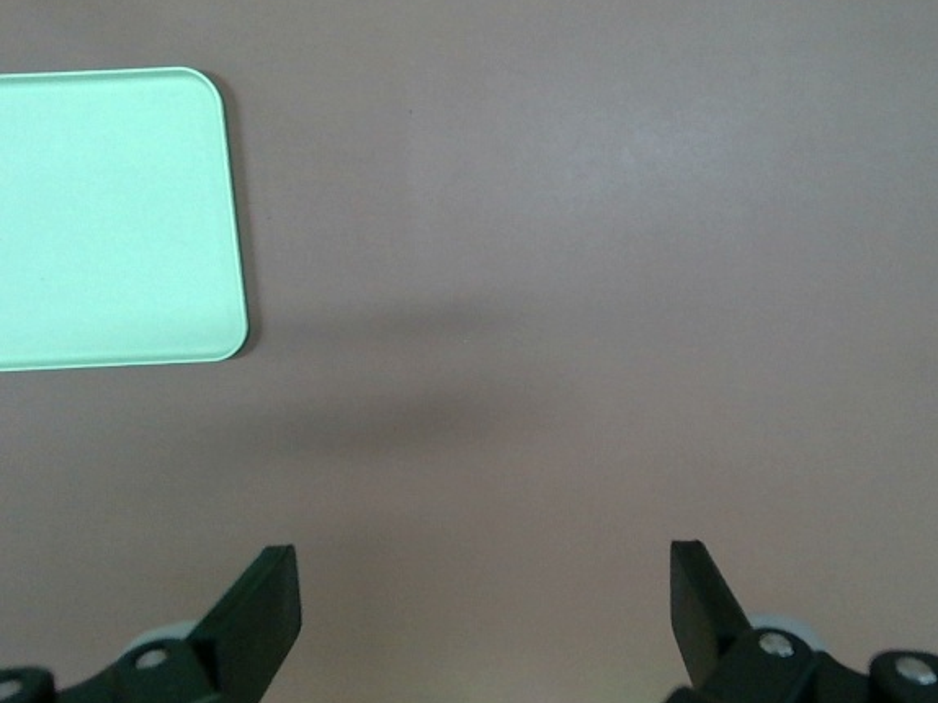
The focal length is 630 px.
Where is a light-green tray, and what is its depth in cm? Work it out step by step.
Pixel: (121, 273)
Opposite edges: (111, 70), (124, 364)
Size in the image = sqrt((124 - 111)^2 + (364 - 70)^2) = 294 px
Real size ≈ 26.8 cm
Depth = focal length * real size / size in the image = 630 * 26.8 / 294 = 57.4 cm
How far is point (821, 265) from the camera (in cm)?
58.8
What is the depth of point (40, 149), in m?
0.567
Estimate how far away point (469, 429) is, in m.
0.613
